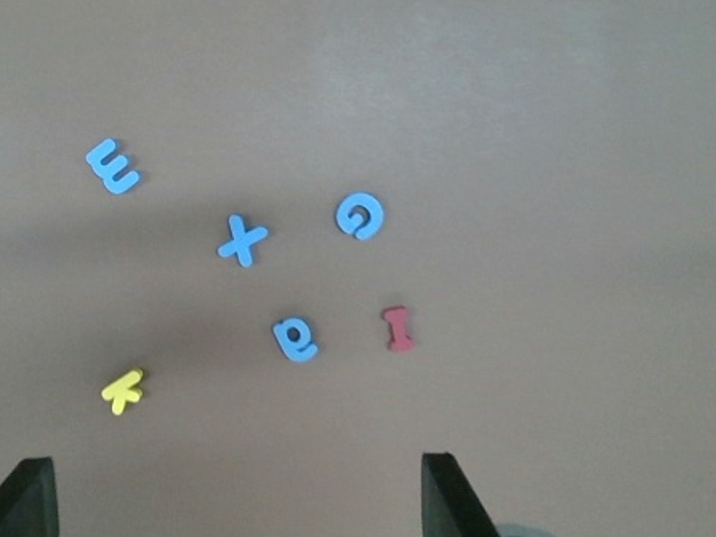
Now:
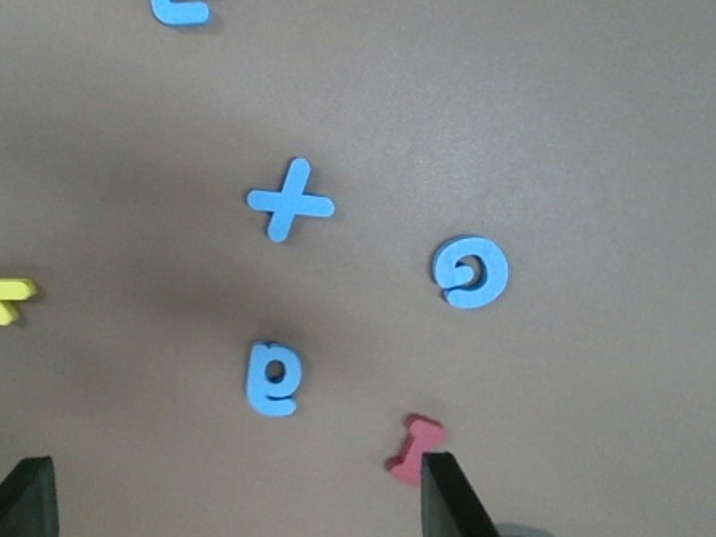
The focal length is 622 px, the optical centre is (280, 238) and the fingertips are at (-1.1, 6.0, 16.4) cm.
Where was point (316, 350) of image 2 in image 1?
[308, 309]
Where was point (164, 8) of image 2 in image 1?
[114, 186]
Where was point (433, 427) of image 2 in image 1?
[398, 310]
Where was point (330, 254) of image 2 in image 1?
[282, 253]
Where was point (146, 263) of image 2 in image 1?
[190, 320]
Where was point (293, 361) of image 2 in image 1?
[299, 322]
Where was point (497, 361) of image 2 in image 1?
[409, 253]
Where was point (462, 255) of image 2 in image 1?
[349, 210]
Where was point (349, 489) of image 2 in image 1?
[377, 373]
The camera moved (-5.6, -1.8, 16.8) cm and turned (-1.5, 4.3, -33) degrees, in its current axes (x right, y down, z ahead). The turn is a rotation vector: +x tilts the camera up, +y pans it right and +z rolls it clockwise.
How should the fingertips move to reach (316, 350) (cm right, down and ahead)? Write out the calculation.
Match in image 1: (308, 309)
Lens distortion: small
With the camera's turn undone = (308, 309) rotated by (1.5, -4.3, 33) degrees = (225, 284)
Parallax in x = 225 - 316 = -91 px
Pixels from centre = 225 - 280 = -55 px
Depth = (focal length * move right - pixels from centre * move ahead) / parallax = (622 * (-5.6) - (-55) * 16.8) / (-91) = (-3483.2 - (-924)) / (-91) = -2559.2 / (-91) = 28.1 cm
Right of the camera = (x - centre x) * depth / focal length = (316 - 280) * 28.1 / 622 = 1.6 cm
Down from the camera = (y - centre y) * depth / focal length = (350 - 238) * 28.1 / 622 = 5.1 cm
Offset = (right, down, depth) - fingertips = (1.6, 5.1, 28.1) - (-1.1, 6.0, 16.4) = (2.7, -0.9, 11.7) cm
Would the fingertips close on that exact spot? no
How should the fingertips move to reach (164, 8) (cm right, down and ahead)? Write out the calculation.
Match in image 1: (114, 186)
Lens distortion: small
With the camera's turn undone = (114, 186) rotated by (1.5, -4.3, 33) degrees = (126, 72)
Parallax in y = 72 - 8 = 64 px
Pixels from centre = 72 - 238 = -166 px
Depth = (focal length * move down - pixels from centre * move ahead) / parallax = (622 * (-1.8) - (-166) * 16.8) / 64 = (-1119.6 - (-2788.8)) / 64 = 1669.2 / 64 = 26.1 cm
Right of the camera = (x - centre x) * depth / focal length = (164 - 280) * 26.1 / 622 = -4.9 cm
Down from the camera = (y - centre y) * depth / focal length = (8 - 238) * 26.1 / 622 = -9.7 cm
Offset = (right, down, depth) - fingertips = (-4.9, -9.7, 26.1) - (-1.1, 6.0, 16.4) = (-3.8, -15.7, 9.7) cm
Would the fingertips close on that exact spot? no
